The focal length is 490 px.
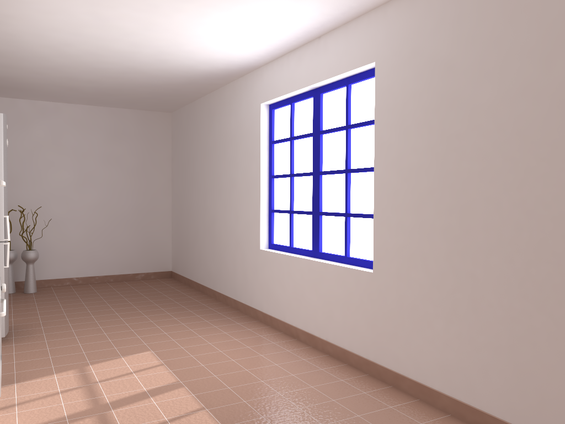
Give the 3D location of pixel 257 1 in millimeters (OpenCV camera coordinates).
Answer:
(-164, -1374, 3193)

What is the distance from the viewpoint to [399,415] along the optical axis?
275cm

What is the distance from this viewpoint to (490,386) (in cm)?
254

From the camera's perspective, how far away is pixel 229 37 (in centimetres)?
391

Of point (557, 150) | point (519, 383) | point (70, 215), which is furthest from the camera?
point (70, 215)

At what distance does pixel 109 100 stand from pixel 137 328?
3.36m

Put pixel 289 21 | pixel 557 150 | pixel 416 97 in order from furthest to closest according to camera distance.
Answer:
pixel 289 21, pixel 416 97, pixel 557 150

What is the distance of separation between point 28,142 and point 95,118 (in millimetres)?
923

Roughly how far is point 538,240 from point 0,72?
5.18 metres

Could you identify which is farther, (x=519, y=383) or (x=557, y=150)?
(x=519, y=383)

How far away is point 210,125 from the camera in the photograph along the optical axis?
6.00 meters

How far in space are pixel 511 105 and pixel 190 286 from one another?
16.8 ft

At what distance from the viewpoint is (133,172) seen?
7159mm

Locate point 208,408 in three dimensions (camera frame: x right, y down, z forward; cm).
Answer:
(-43, 113, 283)

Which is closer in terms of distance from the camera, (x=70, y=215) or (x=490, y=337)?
(x=490, y=337)

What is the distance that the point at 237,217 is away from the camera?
532 cm

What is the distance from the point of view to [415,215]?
300cm

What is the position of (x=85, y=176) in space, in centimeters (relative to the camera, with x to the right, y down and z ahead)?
(-275, -49, 683)

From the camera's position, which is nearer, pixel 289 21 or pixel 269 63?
pixel 289 21

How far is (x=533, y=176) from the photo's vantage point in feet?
7.62

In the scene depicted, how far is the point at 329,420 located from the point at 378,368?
734mm

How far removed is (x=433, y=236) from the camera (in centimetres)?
287

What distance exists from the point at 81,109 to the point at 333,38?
4408 millimetres
